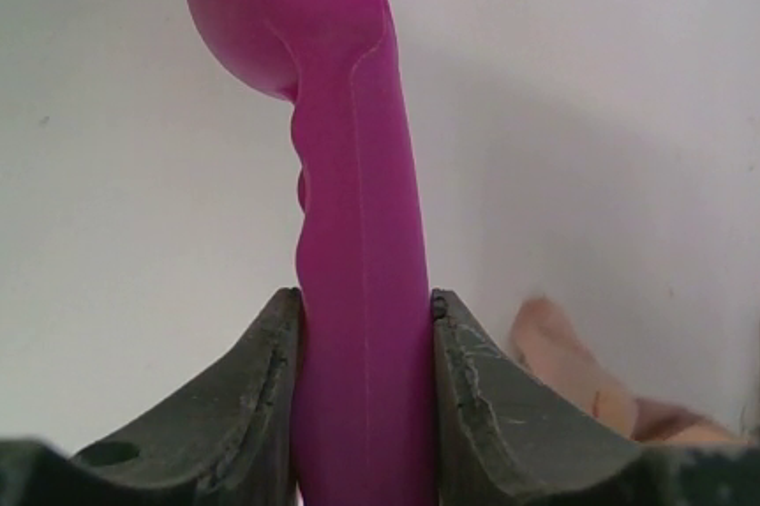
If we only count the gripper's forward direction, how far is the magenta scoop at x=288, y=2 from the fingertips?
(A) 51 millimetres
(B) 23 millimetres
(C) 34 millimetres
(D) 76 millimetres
A
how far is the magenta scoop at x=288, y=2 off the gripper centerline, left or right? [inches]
0.7 inches to the left
